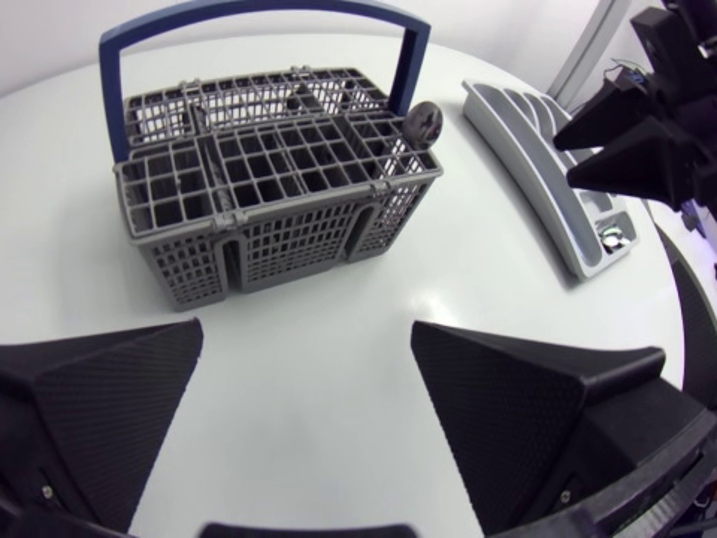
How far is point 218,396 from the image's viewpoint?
23.3 centimetres

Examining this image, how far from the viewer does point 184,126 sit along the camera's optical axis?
7.54 inches

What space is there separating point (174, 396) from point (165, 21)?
0.537ft

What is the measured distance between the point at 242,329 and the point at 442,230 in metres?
0.239

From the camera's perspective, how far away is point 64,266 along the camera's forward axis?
232mm

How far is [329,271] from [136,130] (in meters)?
0.204

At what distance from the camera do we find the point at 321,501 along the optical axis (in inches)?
8.55

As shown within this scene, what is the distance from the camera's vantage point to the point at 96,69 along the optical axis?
1.201 feet

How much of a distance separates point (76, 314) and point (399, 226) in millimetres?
301

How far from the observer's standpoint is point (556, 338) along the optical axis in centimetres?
35.1

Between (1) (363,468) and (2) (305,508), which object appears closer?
(2) (305,508)

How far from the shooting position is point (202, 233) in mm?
172

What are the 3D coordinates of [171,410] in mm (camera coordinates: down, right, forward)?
(41, -50, 78)

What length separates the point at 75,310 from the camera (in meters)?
0.220

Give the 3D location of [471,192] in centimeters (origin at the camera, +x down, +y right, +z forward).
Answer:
(-9.8, 15.1, 42.3)

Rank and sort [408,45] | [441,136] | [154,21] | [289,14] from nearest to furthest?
[154,21], [408,45], [441,136], [289,14]

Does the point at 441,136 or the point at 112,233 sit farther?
the point at 441,136

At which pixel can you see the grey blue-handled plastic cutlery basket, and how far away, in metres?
[277,196], 0.198 metres
